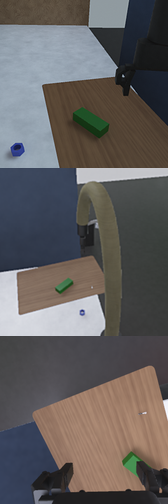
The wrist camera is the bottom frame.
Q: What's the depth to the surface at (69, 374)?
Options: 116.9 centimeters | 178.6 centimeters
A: 116.9 centimeters
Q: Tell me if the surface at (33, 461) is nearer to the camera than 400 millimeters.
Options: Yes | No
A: No
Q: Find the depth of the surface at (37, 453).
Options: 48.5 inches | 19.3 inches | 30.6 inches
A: 30.6 inches
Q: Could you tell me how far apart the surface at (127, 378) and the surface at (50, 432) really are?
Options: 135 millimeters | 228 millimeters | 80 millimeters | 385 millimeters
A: 228 millimeters
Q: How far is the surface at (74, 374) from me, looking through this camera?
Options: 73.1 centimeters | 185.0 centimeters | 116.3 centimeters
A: 116.3 centimeters
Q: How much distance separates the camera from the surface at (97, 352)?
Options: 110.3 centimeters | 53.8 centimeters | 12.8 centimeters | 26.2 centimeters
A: 110.3 centimeters
